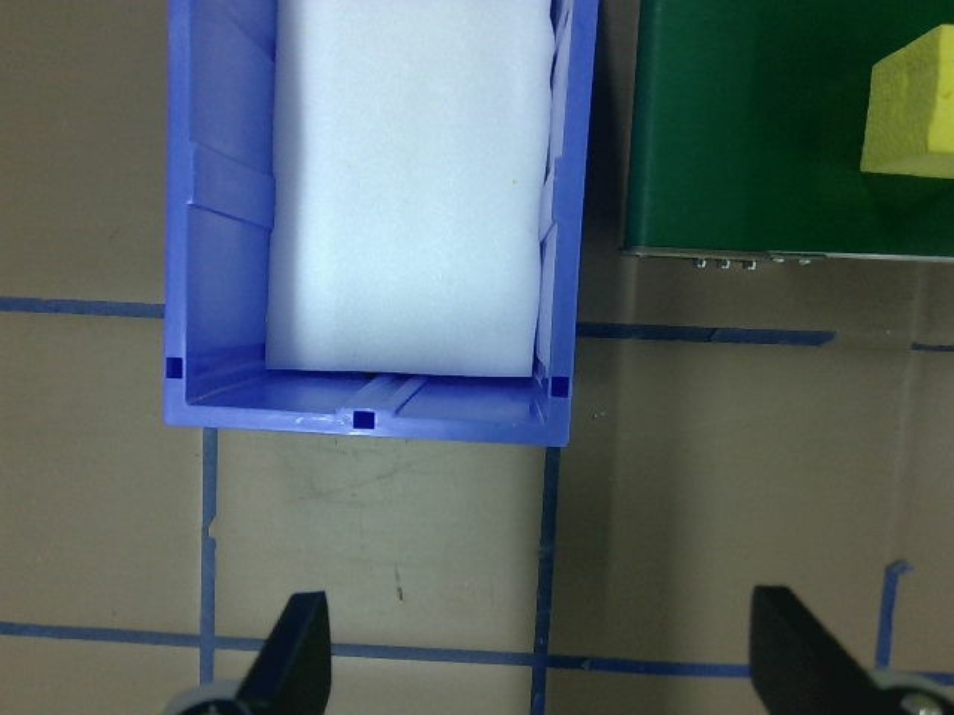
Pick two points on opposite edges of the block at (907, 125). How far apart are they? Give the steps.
Real size ≈ 6.3 cm
Endpoints: (907, 45), (907, 175)
Apparent size = 175 - 45 = 130 px
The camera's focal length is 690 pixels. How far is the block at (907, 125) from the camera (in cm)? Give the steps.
Depth = focal length · real size / apparent size = 690 · 6.3 / 130 = 33.4 cm
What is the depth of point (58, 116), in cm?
46.5
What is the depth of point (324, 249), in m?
0.429
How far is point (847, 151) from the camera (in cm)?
37.3
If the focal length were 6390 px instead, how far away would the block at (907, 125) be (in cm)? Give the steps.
Depth = focal length · real size / apparent size = 6390 · 6.3 / 130 = 309.7 cm
